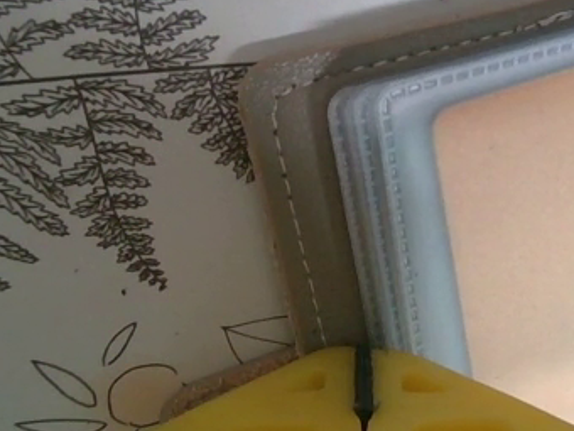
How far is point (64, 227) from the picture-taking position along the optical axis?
0.274 feet

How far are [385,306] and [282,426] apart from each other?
0.022 m

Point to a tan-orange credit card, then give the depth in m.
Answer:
(564,244), 0.089 m

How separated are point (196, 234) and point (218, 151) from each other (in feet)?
0.038

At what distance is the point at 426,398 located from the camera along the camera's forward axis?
0.076 meters

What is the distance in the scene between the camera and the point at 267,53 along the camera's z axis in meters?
0.081

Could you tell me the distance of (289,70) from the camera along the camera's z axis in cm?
8.2

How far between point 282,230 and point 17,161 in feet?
0.109

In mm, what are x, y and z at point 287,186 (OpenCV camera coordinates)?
(0, -4, 86)

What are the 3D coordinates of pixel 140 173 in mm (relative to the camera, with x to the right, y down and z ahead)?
(-18, -5, 83)

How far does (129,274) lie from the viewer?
0.088 metres

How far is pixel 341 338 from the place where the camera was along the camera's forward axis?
93 millimetres

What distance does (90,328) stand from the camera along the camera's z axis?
3.52 inches

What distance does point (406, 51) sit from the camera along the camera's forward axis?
85 millimetres
